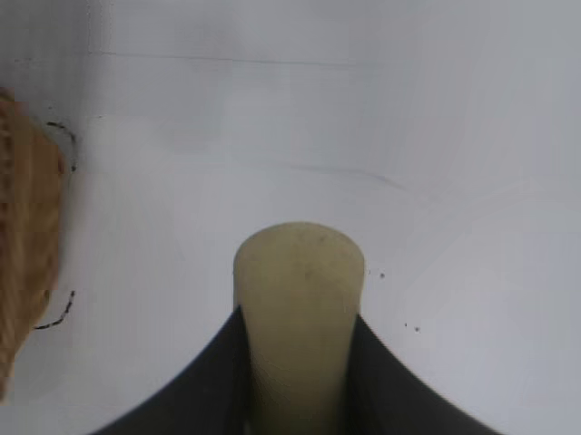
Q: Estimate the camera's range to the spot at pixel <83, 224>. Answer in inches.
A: 12.8
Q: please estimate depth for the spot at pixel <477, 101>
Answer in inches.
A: 12.6
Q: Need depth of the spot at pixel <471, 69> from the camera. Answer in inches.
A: 12.5
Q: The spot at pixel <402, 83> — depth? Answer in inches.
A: 12.6
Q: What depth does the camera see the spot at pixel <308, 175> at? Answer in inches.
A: 12.7
